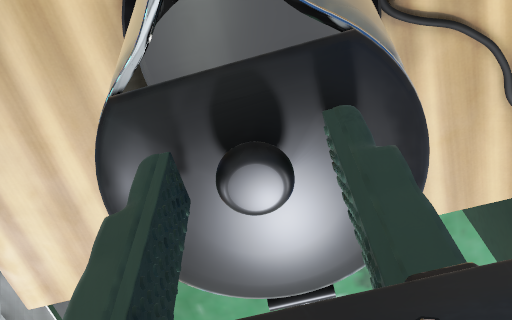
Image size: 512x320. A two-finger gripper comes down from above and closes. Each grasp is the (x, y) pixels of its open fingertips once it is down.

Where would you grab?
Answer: [[184, 162], [328, 160]]

